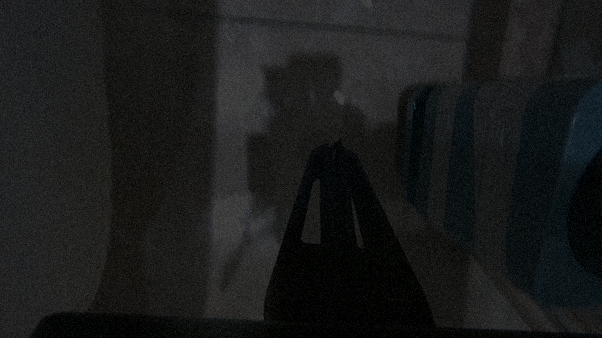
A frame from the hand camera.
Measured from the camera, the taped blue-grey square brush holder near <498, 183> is 6.3 inches away.
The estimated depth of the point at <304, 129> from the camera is 10.5 inches.
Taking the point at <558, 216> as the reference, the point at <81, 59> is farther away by 3.8 inches.
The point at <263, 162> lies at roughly 10.2 inches from the camera.
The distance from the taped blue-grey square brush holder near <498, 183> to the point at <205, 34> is 9.4 inches.
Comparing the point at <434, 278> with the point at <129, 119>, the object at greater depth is the point at <434, 278>.
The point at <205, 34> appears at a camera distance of 9.9 inches.
